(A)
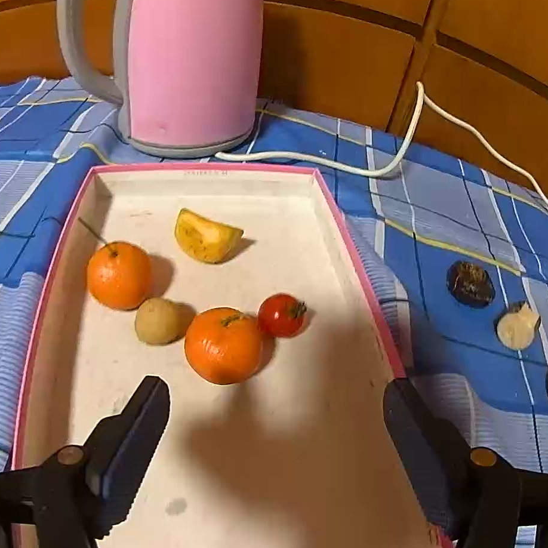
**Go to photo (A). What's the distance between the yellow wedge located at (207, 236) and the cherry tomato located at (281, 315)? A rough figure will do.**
71 mm.

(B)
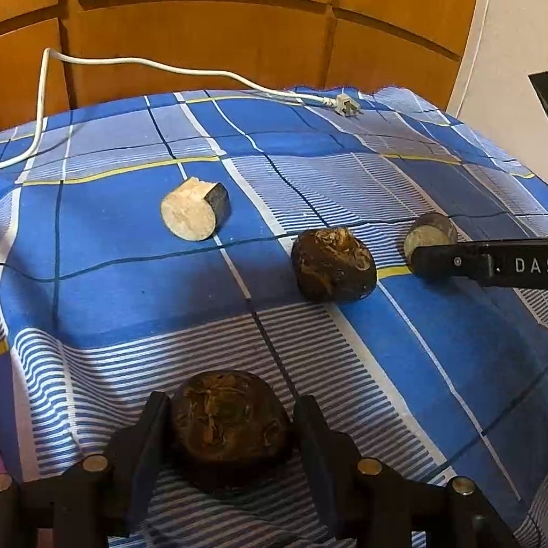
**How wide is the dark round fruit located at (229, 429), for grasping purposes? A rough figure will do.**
40 mm.

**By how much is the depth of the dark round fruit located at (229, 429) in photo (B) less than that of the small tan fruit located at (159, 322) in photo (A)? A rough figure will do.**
89 mm.

